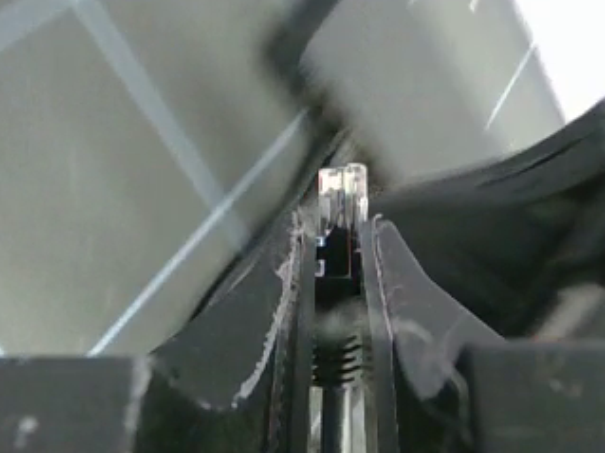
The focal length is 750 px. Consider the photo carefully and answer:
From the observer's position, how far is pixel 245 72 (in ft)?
1.101

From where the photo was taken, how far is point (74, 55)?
0.273 meters

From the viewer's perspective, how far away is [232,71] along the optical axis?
0.330 meters

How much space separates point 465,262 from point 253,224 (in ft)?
0.347

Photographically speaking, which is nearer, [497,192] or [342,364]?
[342,364]

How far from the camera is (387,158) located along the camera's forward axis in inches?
16.17

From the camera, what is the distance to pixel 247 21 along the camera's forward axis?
13.34 inches

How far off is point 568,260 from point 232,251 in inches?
5.55

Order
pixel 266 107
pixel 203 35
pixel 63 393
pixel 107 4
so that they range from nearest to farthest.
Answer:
1. pixel 63 393
2. pixel 107 4
3. pixel 203 35
4. pixel 266 107

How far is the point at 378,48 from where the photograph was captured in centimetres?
41.2

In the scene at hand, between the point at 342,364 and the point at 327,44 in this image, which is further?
the point at 327,44

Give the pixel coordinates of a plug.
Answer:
[342,194]

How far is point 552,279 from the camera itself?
25.1cm

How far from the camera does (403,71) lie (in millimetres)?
430

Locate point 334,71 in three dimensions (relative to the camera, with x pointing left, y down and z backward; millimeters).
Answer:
(-17, -81, -383)

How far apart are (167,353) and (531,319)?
0.198 m

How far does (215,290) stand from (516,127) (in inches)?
11.99

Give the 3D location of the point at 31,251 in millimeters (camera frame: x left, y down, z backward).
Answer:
(90, 8, -258)
